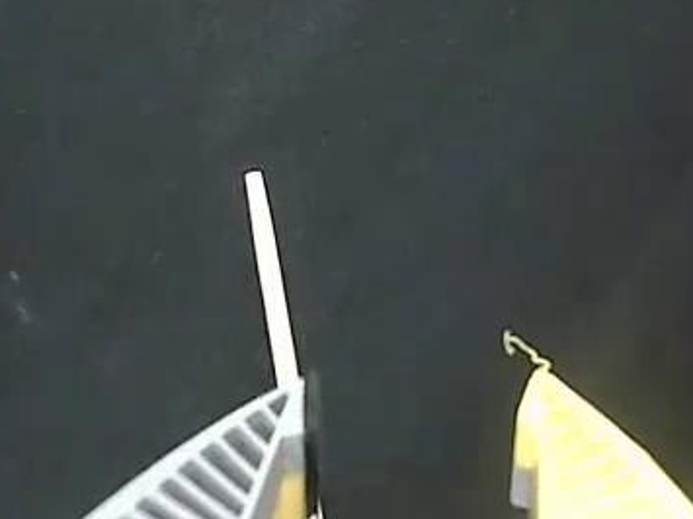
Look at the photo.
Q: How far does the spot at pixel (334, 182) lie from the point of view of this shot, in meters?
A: Somewhere near 0.249 m.
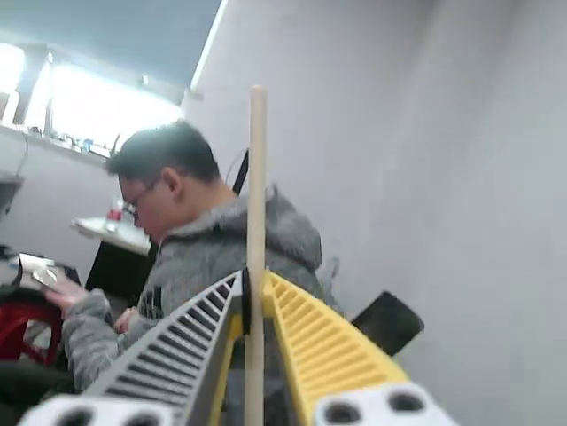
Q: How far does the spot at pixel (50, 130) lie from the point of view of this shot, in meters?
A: Somewhere near 2.001 m.
